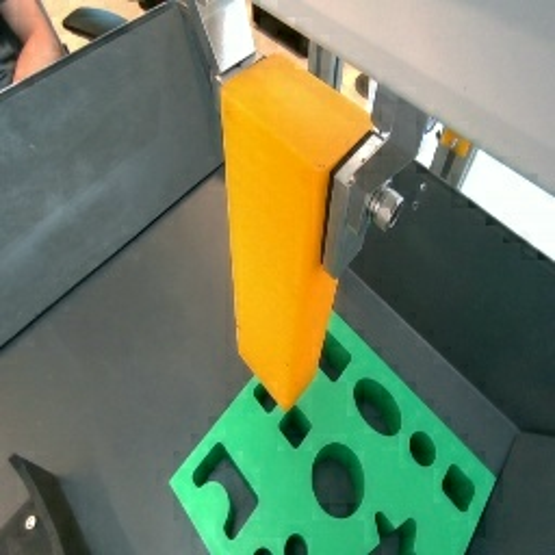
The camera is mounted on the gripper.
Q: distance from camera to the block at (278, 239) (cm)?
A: 14.0
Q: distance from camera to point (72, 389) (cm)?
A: 42.2
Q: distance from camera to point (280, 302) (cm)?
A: 16.1
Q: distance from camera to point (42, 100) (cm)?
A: 46.4
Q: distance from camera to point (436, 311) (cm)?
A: 42.0
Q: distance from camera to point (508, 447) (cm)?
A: 38.9
